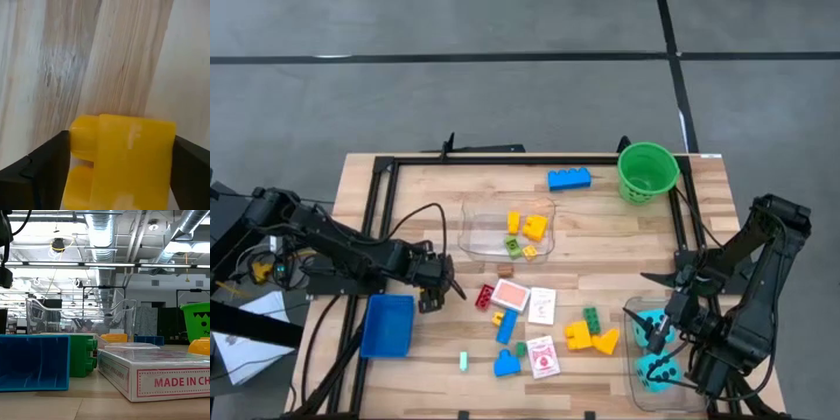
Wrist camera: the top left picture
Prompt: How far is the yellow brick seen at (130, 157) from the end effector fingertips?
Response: 21 mm

